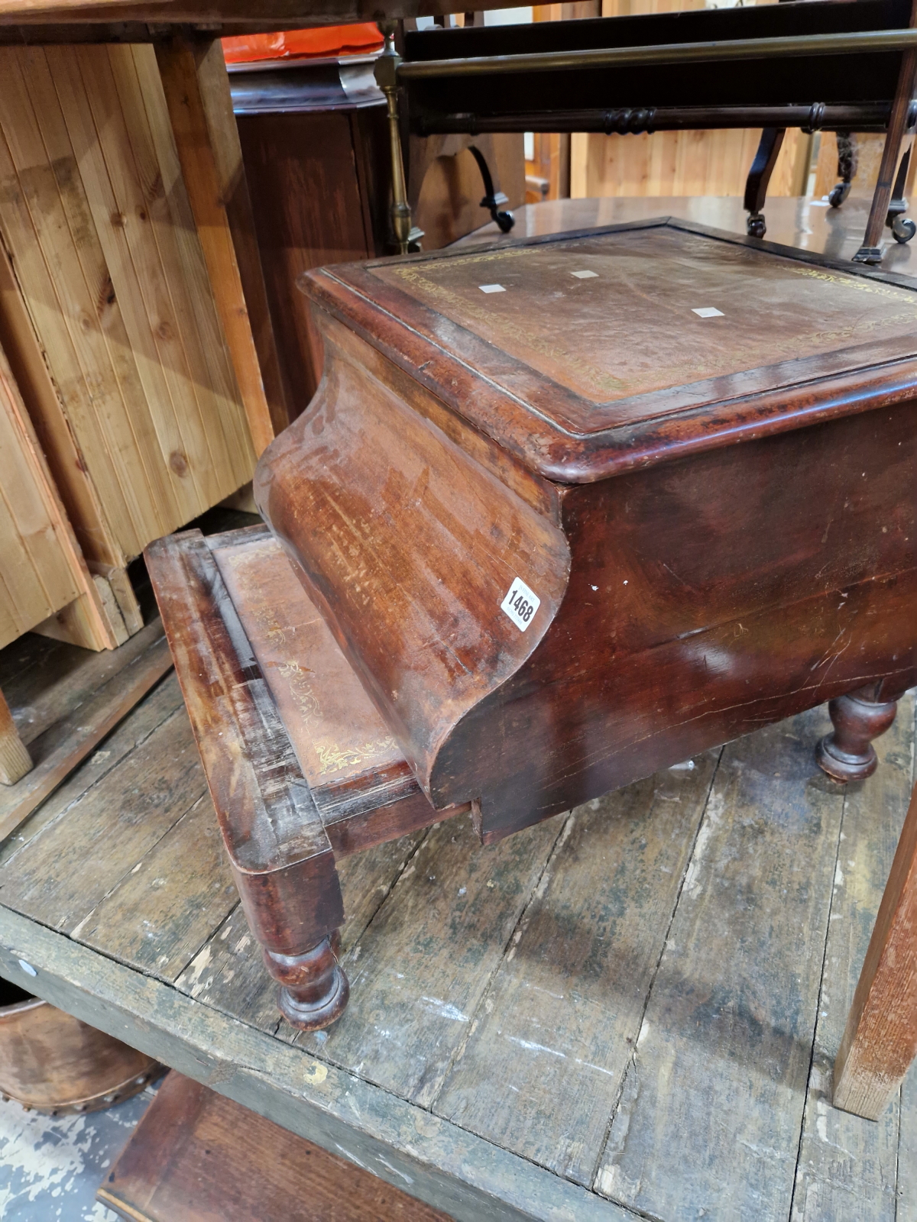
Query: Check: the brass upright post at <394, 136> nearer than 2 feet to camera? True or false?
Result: false
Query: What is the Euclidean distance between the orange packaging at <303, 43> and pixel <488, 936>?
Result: around 4.5 feet
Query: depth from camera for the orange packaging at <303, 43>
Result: around 6.0 feet
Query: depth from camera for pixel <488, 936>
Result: around 4.3 feet
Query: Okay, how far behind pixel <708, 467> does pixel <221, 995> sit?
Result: around 0.9 feet
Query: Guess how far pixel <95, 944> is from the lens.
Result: around 4.4 feet
